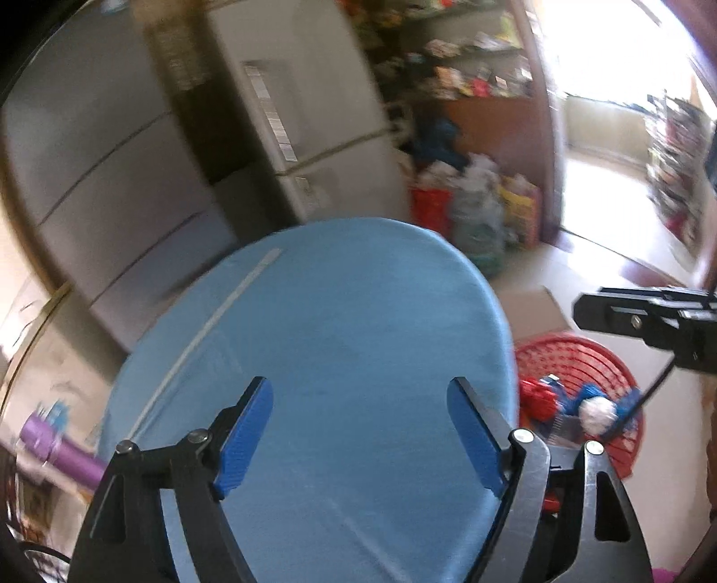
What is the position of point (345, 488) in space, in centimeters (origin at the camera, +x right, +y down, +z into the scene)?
(-1.2, 17.7, 22.7)

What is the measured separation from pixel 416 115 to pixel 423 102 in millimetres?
108

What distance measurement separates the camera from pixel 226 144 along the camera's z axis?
1191 mm

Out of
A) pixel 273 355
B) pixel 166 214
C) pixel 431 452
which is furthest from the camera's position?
pixel 166 214

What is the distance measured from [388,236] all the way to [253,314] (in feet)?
1.003

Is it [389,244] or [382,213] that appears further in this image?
[382,213]

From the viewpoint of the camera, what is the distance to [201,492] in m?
0.050

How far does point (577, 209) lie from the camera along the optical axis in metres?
1.348

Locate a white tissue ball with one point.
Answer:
(596,414)

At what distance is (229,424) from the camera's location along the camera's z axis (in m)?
0.079

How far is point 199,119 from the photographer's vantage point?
1030 mm

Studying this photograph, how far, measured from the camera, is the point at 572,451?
0.759 ft

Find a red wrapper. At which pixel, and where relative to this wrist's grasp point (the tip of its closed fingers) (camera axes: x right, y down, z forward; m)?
(537, 396), offset (0.242, 0.085, 0.166)

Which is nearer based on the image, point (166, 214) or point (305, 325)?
point (305, 325)

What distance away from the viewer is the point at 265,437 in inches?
11.63

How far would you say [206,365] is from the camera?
425 mm

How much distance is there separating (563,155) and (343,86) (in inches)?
46.28

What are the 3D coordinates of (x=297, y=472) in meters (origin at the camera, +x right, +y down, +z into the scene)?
(-0.064, 0.178, 0.251)

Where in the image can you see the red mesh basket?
(620, 374)

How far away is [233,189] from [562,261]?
5.844 feet
